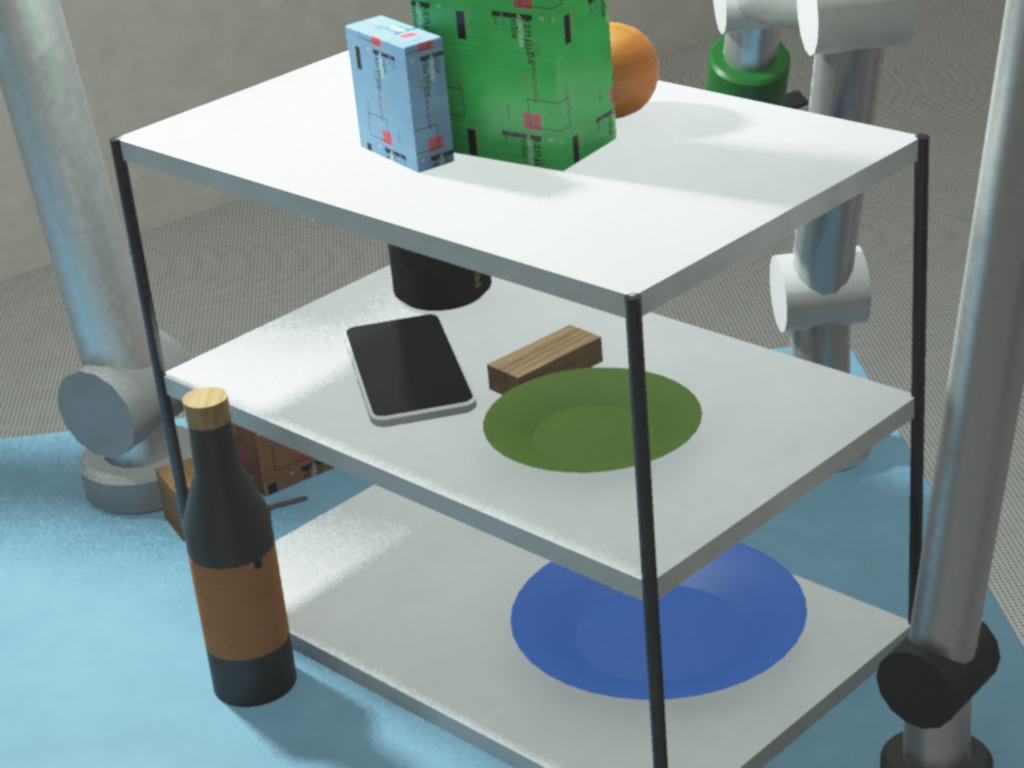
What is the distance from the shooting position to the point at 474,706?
1.31 meters

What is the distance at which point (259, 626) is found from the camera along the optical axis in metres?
1.33

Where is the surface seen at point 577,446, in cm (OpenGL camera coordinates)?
(4.2, -4.0, -124.3)

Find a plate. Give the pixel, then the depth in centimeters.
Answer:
(588, 420), 127.2 centimeters

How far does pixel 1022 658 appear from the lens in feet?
4.38

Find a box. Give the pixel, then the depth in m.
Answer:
(400, 93), 1.190 m

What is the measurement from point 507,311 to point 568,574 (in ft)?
0.66

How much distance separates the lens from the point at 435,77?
1189 millimetres

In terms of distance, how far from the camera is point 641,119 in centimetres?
126.0

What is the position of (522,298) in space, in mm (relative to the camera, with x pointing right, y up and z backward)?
(8, 65, -1460)

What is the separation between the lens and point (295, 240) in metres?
4.23

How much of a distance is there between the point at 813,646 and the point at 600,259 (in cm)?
40.6

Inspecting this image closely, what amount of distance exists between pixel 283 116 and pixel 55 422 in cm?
234.8

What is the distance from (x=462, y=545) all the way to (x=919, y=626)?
1.490 ft

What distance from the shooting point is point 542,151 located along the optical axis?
1190 mm

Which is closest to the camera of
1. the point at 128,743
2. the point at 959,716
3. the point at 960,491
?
the point at 960,491

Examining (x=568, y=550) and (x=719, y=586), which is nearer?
(x=568, y=550)

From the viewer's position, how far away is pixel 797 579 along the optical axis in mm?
1417

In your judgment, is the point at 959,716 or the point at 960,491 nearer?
the point at 960,491
